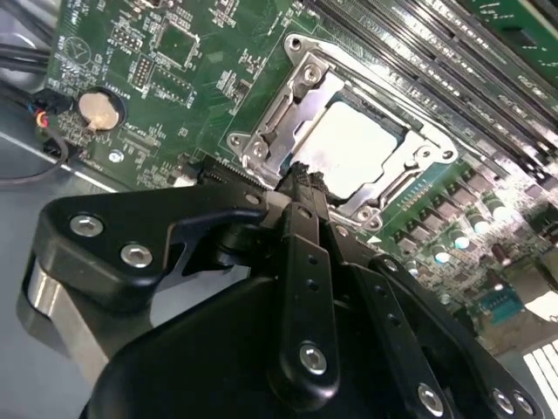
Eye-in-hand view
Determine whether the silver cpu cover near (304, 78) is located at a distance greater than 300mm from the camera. no
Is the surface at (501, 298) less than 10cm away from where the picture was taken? no
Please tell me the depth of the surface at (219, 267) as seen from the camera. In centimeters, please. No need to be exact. about 11cm
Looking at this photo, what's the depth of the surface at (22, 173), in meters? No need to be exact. about 0.17m
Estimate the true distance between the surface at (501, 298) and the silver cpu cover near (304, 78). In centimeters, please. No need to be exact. about 19cm
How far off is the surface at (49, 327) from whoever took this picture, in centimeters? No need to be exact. about 8cm
